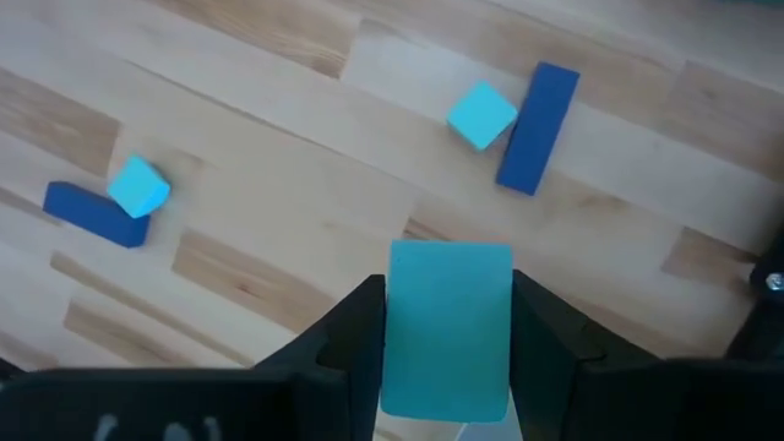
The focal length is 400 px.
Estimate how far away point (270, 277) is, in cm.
29.1
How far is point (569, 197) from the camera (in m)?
0.254
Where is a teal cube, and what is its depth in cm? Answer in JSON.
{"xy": [482, 115], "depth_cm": 22.7}
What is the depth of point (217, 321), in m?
0.302
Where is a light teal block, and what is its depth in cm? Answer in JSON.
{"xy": [447, 325], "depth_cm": 9.4}
